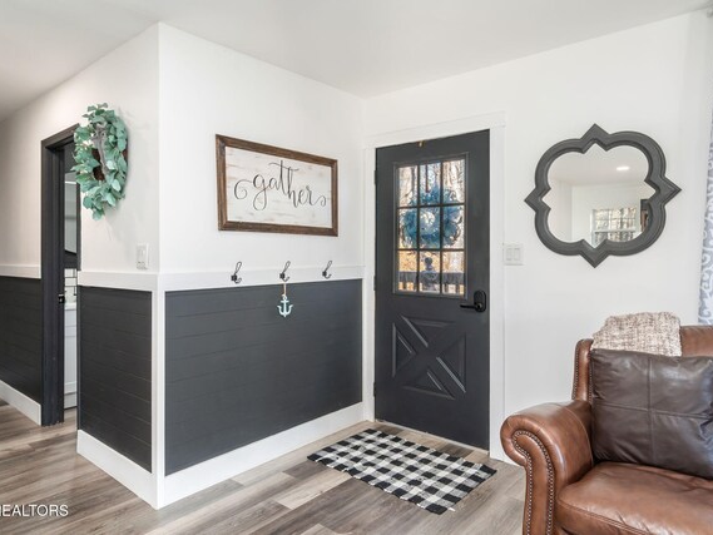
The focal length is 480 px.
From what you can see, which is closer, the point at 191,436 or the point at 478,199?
the point at 191,436

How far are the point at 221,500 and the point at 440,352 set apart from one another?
156 cm

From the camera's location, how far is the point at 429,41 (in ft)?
8.54

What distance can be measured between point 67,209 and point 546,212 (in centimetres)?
422

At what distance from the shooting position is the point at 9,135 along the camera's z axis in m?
3.97

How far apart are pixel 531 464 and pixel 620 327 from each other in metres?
0.85

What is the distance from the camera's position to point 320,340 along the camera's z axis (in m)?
3.22

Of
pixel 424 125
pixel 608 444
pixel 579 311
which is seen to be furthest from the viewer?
pixel 424 125

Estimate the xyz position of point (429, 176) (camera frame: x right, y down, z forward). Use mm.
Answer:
(486, -612, 3231)

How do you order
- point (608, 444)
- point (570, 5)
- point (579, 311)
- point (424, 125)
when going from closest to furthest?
1. point (608, 444)
2. point (570, 5)
3. point (579, 311)
4. point (424, 125)

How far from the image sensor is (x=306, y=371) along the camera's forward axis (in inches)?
123

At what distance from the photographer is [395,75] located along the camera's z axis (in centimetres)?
310

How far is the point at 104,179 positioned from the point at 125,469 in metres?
1.56

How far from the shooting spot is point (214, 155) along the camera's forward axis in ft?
8.53

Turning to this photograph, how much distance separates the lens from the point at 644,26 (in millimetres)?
2424

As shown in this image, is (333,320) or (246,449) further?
(333,320)

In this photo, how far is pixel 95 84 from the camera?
284 centimetres

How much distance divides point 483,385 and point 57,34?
3.06 metres

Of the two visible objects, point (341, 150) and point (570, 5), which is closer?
point (570, 5)

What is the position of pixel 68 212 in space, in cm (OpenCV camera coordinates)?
(-271, -52, 454)

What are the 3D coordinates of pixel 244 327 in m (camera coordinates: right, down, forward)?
(-0.63, 0.34, 2.74)

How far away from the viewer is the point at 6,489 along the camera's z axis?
2.51 meters

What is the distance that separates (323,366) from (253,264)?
899mm
